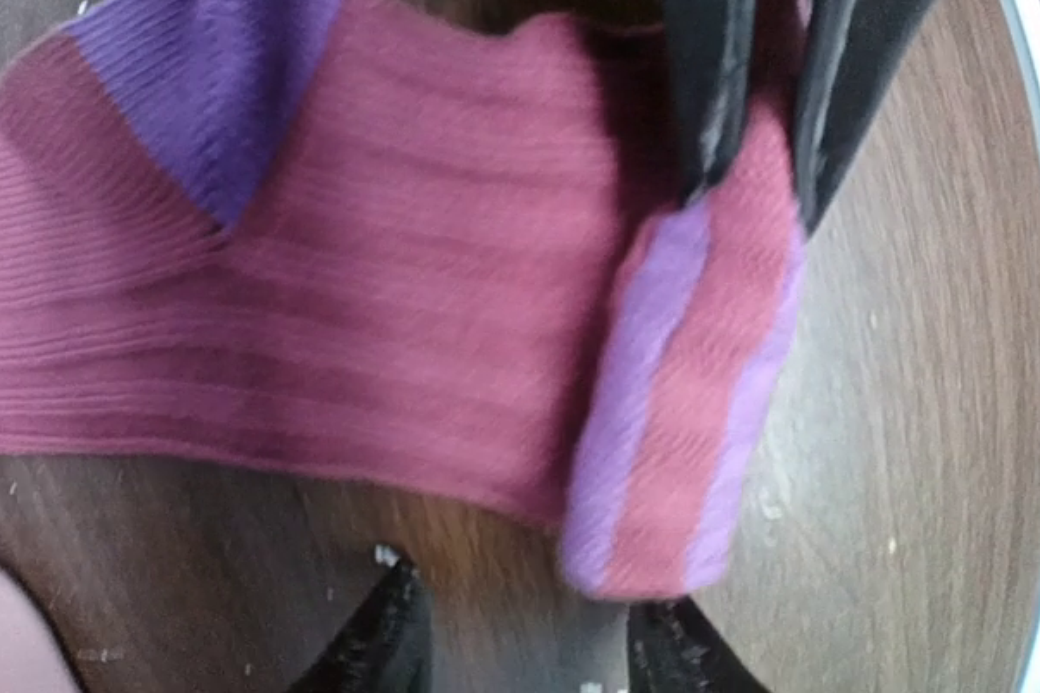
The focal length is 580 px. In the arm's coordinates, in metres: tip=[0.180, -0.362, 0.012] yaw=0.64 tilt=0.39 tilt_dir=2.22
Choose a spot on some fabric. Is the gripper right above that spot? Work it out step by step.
Fabric: pixel (294, 223)
Going straight down, the gripper lands at: (528, 587)
Error right in the picture: about -0.039 m
Error up in the picture: about 0.065 m
Picture right, in the arm's axes = (cos(yaw), sin(yaw)) = (cos(0.64), sin(0.64)) = (0.802, 0.597)
Picture up, in the arm's axes = (-sin(yaw), cos(yaw)) = (-0.597, 0.802)
Move = error right * picture right + error up * picture up = -0.039 * (0.802, 0.597) + 0.065 * (-0.597, 0.802) = (-0.070, 0.029) m
New position = tip + move = (0.180, -0.362) + (-0.070, 0.029) = (0.110, -0.333) m
Distance to move = sqrt((-0.070)^2 + 0.029^2) = 0.076 m
Lined up (within 0.02 m)? 0.076 >= 0.02, so no
